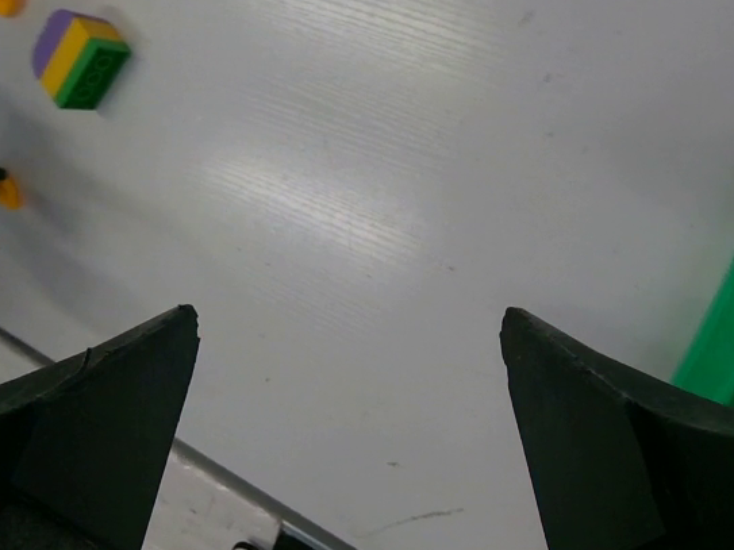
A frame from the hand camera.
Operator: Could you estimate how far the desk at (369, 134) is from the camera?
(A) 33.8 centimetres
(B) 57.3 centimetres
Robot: (A)
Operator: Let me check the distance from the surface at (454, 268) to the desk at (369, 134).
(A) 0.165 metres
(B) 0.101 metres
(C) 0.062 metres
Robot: (B)
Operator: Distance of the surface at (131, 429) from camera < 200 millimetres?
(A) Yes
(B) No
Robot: (A)
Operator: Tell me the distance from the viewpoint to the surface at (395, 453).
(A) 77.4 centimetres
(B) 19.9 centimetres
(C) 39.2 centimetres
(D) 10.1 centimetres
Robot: (C)
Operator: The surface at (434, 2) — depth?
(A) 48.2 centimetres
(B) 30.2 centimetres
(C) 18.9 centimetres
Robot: (B)
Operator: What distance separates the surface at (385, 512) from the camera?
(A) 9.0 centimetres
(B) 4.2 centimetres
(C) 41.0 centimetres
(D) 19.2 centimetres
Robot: (C)
